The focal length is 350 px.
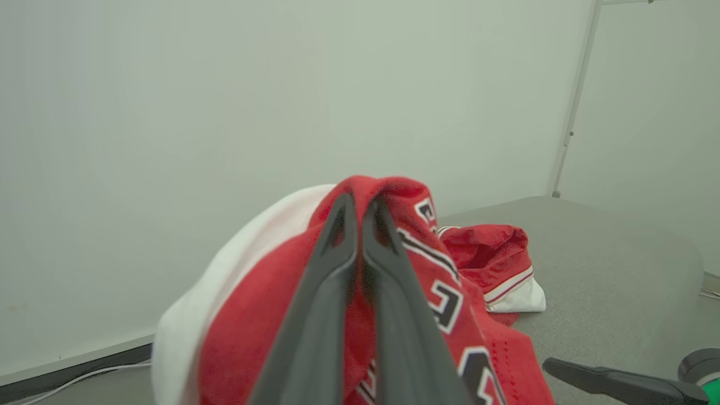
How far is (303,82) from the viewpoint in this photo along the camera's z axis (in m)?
0.79

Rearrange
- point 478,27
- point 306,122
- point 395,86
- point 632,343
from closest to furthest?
point 632,343 → point 306,122 → point 395,86 → point 478,27

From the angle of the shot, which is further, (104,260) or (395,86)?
(395,86)

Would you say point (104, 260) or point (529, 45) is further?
point (529, 45)

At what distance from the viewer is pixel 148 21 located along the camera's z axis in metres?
0.56

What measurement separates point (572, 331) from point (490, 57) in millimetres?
986

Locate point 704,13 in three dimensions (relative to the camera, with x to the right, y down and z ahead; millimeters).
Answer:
(1007, -552, 954)

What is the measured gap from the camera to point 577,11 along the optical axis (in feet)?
4.00

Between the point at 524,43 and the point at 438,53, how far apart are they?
0.44m

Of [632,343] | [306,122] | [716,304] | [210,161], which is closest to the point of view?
[632,343]

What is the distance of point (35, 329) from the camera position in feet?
2.02

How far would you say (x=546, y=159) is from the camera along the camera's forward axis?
1.55 m

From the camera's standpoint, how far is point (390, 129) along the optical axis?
3.310 ft

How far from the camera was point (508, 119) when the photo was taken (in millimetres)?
1399

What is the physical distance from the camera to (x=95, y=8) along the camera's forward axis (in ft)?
1.68

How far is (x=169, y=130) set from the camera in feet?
2.12

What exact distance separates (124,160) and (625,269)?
0.99 meters

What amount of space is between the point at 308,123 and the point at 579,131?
3.573 ft

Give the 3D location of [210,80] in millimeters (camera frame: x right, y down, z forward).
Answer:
(-296, -242, 661)

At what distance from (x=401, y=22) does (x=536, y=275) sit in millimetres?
697

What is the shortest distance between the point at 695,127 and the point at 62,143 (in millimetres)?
1648

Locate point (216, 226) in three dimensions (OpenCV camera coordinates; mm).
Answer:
(-324, 54, 776)

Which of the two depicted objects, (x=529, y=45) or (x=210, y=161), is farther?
(x=529, y=45)
